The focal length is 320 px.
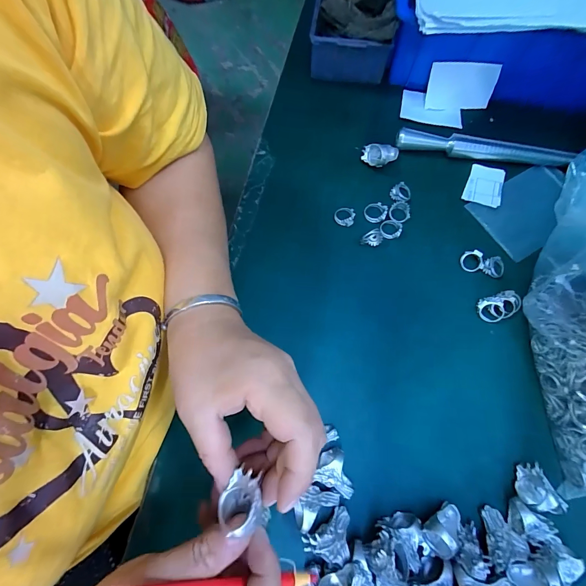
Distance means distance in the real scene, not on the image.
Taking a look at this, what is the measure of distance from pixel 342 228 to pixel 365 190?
0.169 feet

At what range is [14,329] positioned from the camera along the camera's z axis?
0.145 meters

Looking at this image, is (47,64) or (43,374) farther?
(43,374)

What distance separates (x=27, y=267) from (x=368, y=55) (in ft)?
1.303

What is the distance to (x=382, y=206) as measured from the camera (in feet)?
1.119

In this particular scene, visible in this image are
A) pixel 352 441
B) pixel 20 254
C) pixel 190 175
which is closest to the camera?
pixel 20 254

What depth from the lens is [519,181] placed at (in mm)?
356

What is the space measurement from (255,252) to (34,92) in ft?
0.722

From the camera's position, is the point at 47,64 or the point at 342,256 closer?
the point at 47,64

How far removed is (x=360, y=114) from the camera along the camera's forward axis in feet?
1.303

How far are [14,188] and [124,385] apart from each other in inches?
4.78

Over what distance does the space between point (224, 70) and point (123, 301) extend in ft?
5.640

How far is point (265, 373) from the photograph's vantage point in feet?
0.546

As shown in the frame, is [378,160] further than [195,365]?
Yes

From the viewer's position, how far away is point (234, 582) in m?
0.169

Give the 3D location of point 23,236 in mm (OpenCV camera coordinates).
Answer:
(-106, -22, 128)

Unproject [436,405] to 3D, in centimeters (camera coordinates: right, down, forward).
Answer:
(12.8, 10.0, 28.7)

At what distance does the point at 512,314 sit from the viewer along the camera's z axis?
12.18 inches

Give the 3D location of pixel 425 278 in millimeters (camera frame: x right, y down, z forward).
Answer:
(134, -15, 325)

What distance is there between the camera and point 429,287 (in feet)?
1.054

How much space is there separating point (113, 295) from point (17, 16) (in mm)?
113

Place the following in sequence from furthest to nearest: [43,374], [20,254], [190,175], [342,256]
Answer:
[342,256]
[190,175]
[43,374]
[20,254]

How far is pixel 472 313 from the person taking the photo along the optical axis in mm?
312
